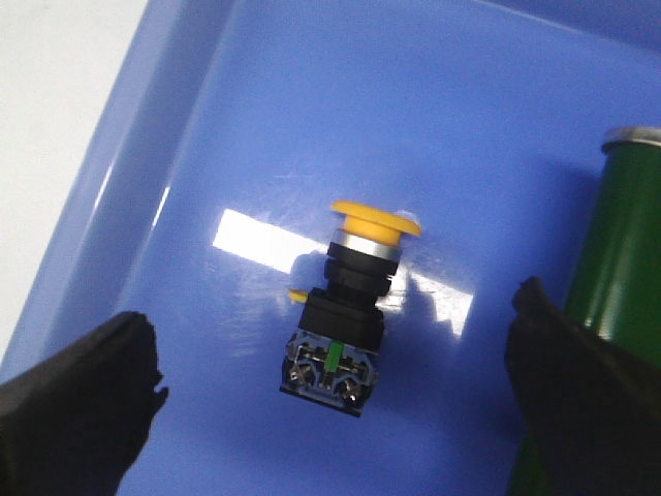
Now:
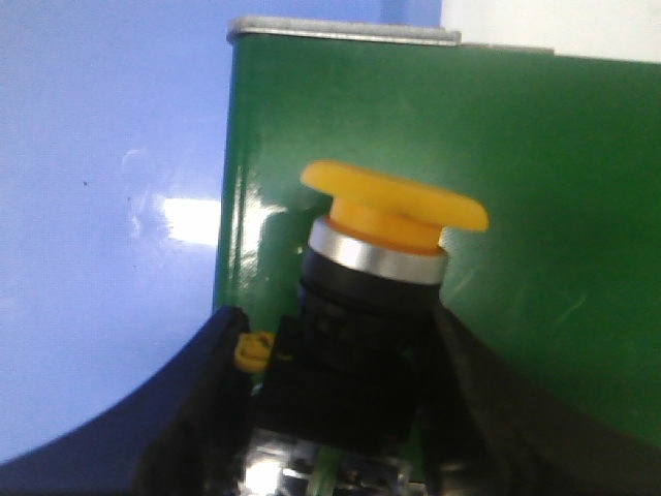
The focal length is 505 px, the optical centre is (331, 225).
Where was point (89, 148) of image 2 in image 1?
[357, 192]
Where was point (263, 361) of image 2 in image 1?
moved
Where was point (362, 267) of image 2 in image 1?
moved
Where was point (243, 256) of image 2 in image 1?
hidden
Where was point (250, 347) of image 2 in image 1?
moved
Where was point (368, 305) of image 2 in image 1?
moved
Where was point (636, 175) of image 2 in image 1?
out of view
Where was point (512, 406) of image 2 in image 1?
on the gripper
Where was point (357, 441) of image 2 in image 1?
moved
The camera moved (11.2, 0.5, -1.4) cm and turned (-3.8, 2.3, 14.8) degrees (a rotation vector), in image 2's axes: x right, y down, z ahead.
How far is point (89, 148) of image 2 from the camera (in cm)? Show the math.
Same point in image 1: (357, 192)
Lens distortion: small
Without the rotation = (357, 192) rotated by (3.8, -2.3, -14.8) degrees = (323, 156)
Parallax in x = 323 - 89 = 234 px
Pixels from centre = 323 - 331 = -8 px
Depth = (focal length * move right - pixels from centre * move ahead) / parallax = (505 * 11.2 - (-8) * (-1.4)) / 234 = (5656 - 11.2) / 234 = 5644.8 / 234 = 24.1 cm
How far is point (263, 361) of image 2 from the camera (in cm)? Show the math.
Same point in image 1: it moved, so can't triangulate
Depth by eye: about 11.0 cm
